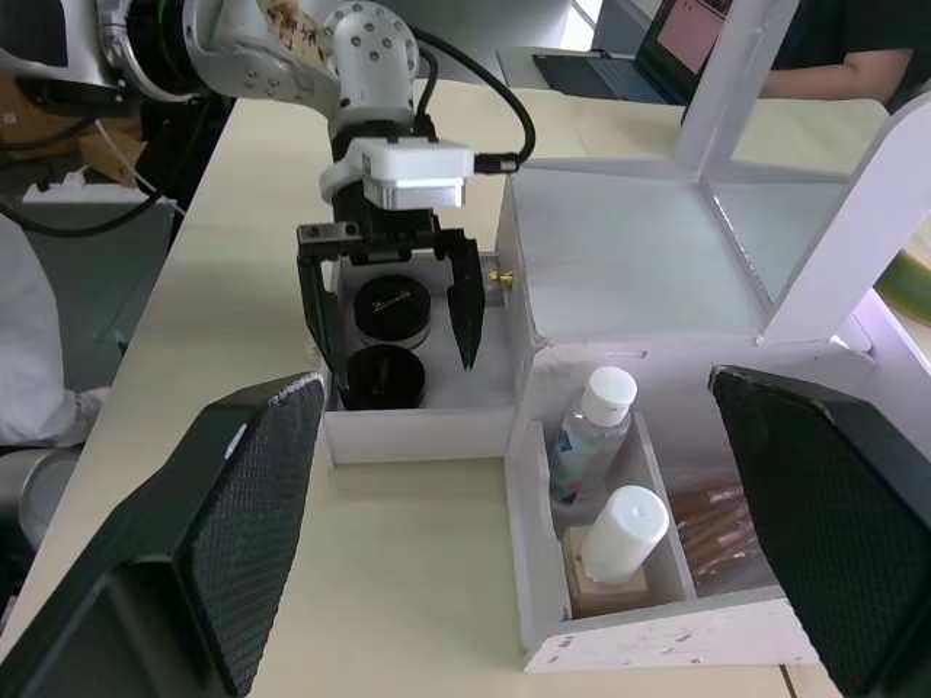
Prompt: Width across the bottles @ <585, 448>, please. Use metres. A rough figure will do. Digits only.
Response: 0.03

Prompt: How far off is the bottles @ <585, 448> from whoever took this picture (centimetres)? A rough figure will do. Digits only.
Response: 28

